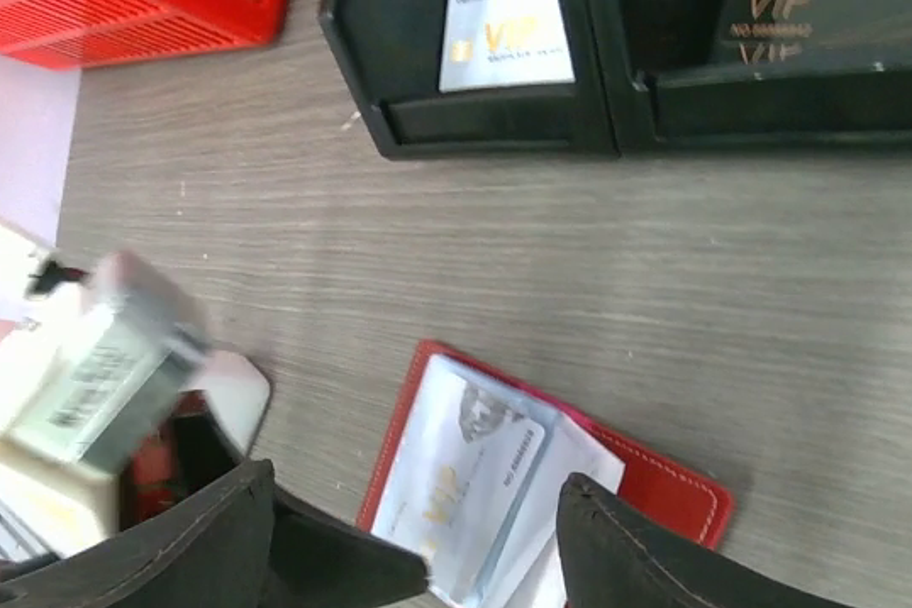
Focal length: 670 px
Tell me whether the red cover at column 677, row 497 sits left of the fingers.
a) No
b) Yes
a
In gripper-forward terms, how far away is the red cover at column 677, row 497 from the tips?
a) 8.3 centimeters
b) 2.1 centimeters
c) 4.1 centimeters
c
